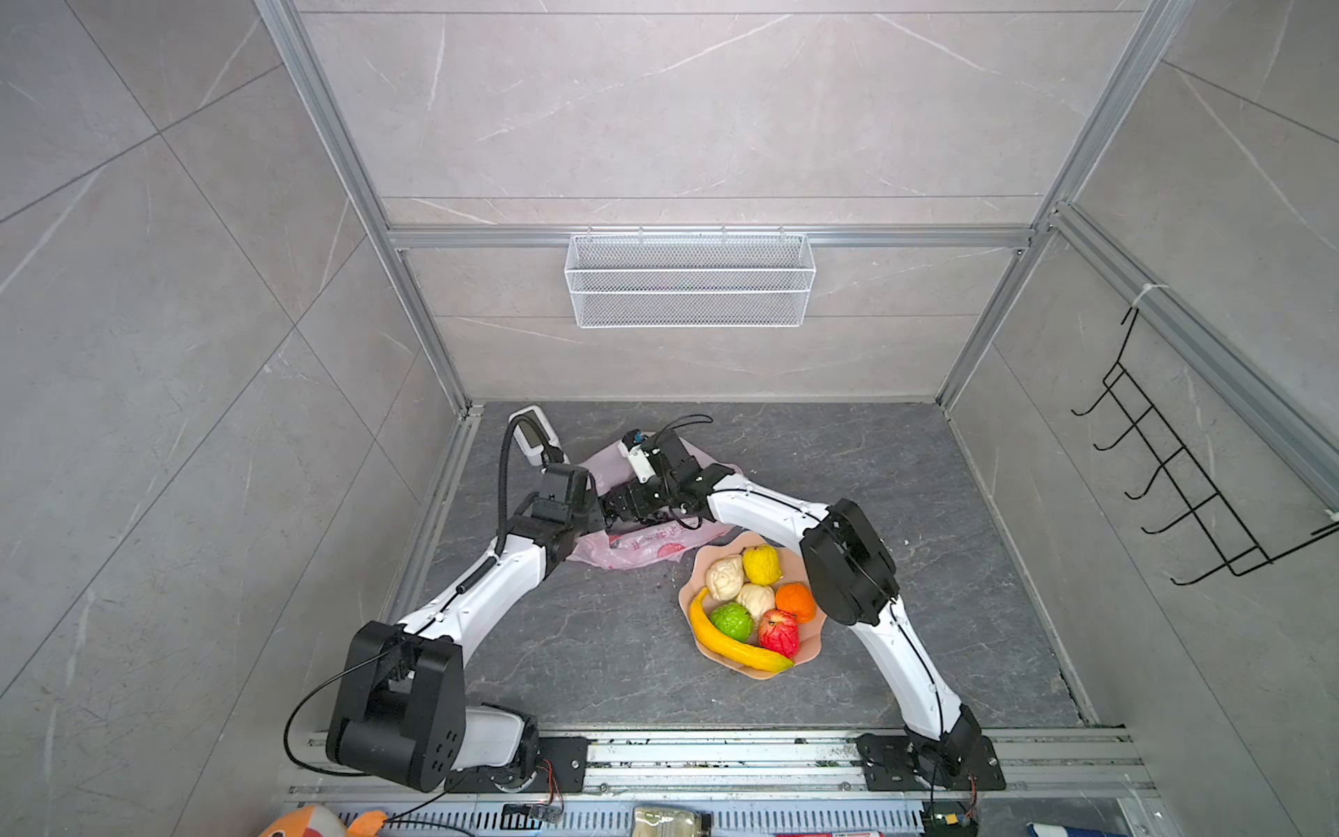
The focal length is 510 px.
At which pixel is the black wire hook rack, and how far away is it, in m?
(1242, 554), 0.593 m
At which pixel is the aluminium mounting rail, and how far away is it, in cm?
(798, 785), 74.2 cm
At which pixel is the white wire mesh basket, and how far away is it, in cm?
(607, 287), 90.1 cm
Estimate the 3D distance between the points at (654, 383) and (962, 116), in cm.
76.5
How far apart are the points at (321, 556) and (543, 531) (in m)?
0.43
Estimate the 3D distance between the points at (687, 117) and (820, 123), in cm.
21.1
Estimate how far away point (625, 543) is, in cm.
88.4
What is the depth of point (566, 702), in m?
0.81
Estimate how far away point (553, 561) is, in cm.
63.7
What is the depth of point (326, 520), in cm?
81.1
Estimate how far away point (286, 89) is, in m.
0.73
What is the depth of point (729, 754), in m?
0.77
